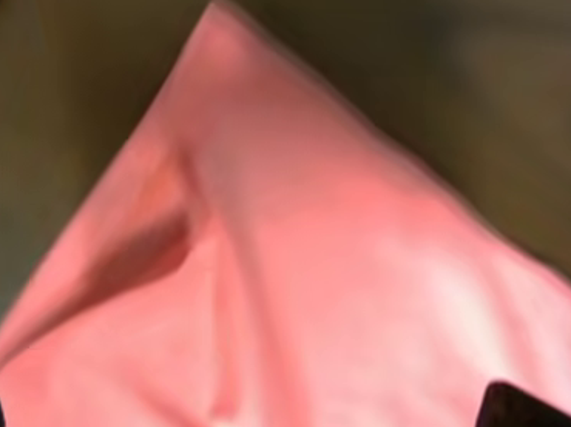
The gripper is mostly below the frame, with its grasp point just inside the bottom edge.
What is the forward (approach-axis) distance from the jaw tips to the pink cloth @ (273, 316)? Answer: 91 millimeters along the approach axis.
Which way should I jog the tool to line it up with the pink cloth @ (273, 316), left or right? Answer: I'm going with right.
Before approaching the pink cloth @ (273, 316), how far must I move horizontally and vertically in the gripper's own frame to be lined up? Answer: Move 17 millimeters right and 44 millimeters down.
